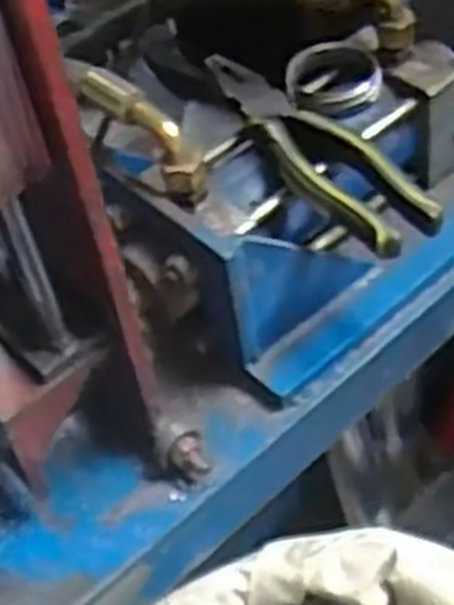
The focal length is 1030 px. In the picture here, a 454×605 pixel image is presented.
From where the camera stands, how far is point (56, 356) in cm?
50.3

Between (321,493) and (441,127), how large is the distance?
1.407ft

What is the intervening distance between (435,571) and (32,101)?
316mm

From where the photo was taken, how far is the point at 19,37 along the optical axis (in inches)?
14.88

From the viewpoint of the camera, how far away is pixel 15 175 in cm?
42.2

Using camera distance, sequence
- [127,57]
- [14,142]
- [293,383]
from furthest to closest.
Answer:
[127,57], [293,383], [14,142]

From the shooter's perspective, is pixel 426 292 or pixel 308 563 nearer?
pixel 308 563

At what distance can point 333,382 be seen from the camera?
59.7 cm

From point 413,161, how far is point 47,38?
328mm

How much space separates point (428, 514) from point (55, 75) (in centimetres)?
66.7

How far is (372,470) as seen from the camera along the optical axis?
951 mm

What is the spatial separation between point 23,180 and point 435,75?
305mm

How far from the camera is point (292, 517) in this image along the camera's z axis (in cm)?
94.8

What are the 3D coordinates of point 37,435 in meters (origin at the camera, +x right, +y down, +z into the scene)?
(-0.094, 0.066, 0.520)

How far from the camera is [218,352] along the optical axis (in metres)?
0.601

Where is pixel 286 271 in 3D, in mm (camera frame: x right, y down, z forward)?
(34, -17, 582)

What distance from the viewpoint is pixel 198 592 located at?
0.550 meters

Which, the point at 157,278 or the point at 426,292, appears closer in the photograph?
the point at 157,278

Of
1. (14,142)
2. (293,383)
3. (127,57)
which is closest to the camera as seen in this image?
(14,142)

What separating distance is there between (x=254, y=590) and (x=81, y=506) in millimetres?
103

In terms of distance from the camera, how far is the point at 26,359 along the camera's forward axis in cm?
51.1

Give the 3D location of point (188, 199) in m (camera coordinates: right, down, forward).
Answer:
(-0.021, -0.057, 0.566)
